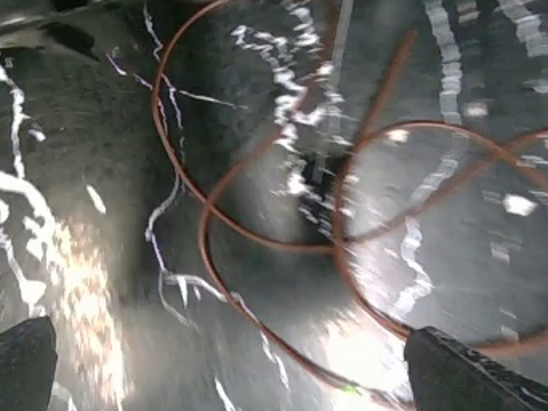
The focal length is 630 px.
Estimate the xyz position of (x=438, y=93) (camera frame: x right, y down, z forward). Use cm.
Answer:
(5.4, -3.6, 21.1)

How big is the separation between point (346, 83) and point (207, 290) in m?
0.08

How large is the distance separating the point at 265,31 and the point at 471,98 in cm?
7.1

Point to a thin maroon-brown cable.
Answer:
[420,207]

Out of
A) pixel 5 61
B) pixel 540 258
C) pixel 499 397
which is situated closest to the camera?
pixel 499 397

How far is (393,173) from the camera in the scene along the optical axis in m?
0.21

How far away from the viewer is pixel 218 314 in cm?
21.5

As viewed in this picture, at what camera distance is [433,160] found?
21.4 cm

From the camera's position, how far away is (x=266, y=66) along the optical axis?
0.21m

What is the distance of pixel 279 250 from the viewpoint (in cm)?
21.4

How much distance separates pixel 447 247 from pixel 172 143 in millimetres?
100

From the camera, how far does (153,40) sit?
20.3 cm

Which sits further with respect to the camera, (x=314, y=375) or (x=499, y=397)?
(x=314, y=375)

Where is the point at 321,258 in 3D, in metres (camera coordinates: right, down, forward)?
(0.016, 0.018, 0.215)

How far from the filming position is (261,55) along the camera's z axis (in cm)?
20.6

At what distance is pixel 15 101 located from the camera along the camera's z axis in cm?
20.2

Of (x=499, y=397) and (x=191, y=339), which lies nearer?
(x=499, y=397)

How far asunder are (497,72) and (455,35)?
0.061ft
